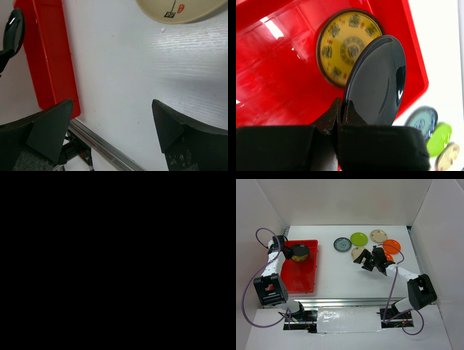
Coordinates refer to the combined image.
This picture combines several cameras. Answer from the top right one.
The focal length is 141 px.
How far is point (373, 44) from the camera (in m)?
0.144
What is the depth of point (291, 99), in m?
0.252
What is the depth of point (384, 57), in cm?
17.0
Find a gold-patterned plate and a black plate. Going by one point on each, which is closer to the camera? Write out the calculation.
Gold-patterned plate: pixel (337, 44), depth ≈ 25.3 cm
Black plate: pixel (377, 85), depth ≈ 17.5 cm
Comparison: 17.5 < 25.3
Closer: black plate
